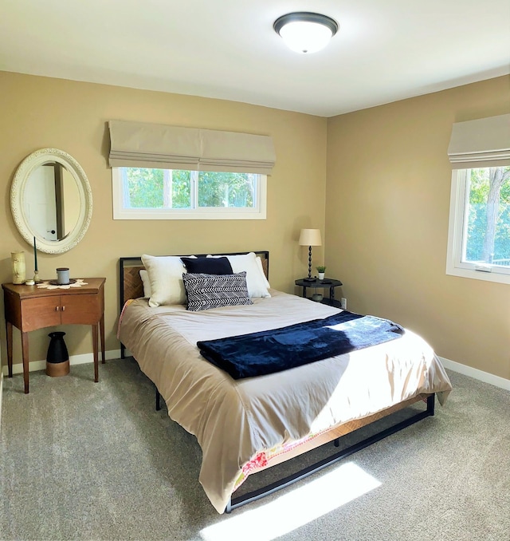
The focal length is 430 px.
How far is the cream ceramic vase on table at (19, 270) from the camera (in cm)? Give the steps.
Edge pixels: (17, 252), (19, 284)
Actual span ≈ 25.0 cm
Span in pixels = √((19 − 17)² + (284 − 252)²) = 32 px
Distance = focal length × actual span / span in pixels = 430 × 25.0 / 32 = 335.9 cm
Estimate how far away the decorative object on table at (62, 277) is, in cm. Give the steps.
Edge pixels: (63, 267), (63, 285)
Actual span ≈ 13.6 cm
Span in pixels = 285 − 267 = 18 px
Distance = focal length × actual span / span in pixels = 430 × 13.6 / 18 = 324.9 cm
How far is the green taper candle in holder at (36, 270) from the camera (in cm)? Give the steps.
Edge pixels: (33, 236), (38, 283)
Actual span ≈ 37.5 cm
Span in pixels = √((38 − 33)² + (283 − 236)²) = 47 px
Distance = focal length × actual span / span in pixels = 430 × 37.5 / 47 = 343.1 cm
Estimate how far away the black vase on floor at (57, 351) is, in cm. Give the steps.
Edge pixels: (57, 331), (57, 377)
Actual span ≈ 37.4 cm
Span in pixels = 377 − 331 = 46 px
Distance = focal length × actual span / span in pixels = 430 × 37.4 / 46 = 349.6 cm
